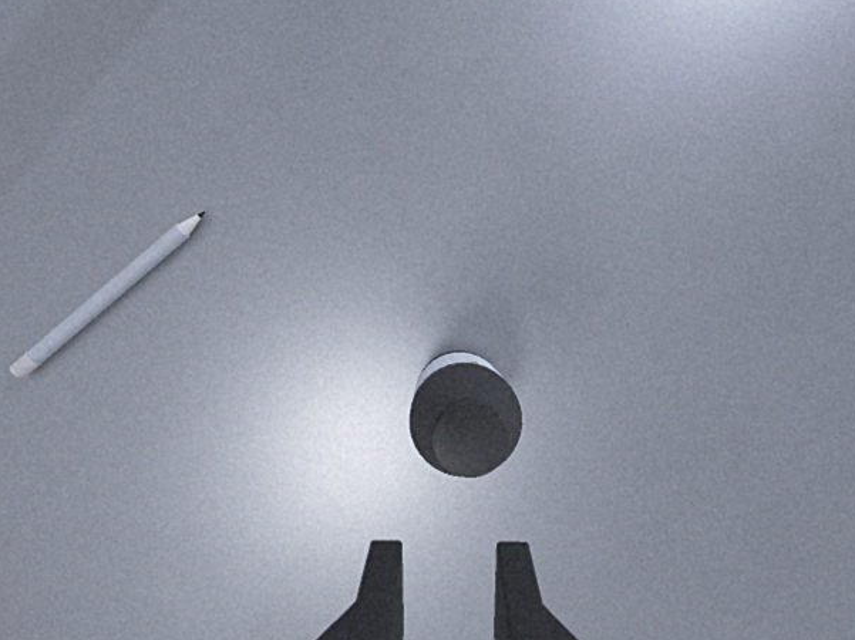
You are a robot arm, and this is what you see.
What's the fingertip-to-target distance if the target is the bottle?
8.5 cm
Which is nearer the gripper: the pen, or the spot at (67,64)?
the pen
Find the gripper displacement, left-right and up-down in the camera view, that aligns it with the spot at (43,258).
left by 24.6 cm, up by 6.2 cm
